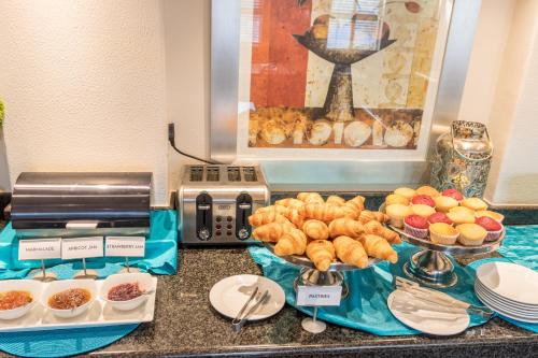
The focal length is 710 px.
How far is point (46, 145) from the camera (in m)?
2.030
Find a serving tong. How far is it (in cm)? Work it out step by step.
Position in the image: (438, 300)
Opposite edges: (395, 285), (491, 316)
Size in pixels = √((491 − 395)² + (316 − 285)²) = 101 px
True size ≈ 25.9 cm
Distance = focal length × true size / size in pixels = 710 × 25.9 / 101 = 182.1 cm
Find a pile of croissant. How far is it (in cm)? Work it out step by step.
Position in the image: (325, 230)
Opposite edges: (249, 218), (400, 241)
Size in pixels = √((400 − 249)² + (241 − 218)²) = 153 px
True size ≈ 37.1 cm
Distance = focal length × true size / size in pixels = 710 × 37.1 / 153 = 172.2 cm
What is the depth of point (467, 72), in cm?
230.3
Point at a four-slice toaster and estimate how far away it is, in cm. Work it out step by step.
Position in the image: (220, 203)
Opposite edges: (179, 229), (264, 176)
Size in pixels = √((264 − 179)² + (229 − 176)²) = 100 px
True size ≈ 28.6 cm
Distance = focal length × true size / size in pixels = 710 × 28.6 / 100 = 203.1 cm
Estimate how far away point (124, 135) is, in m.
2.053
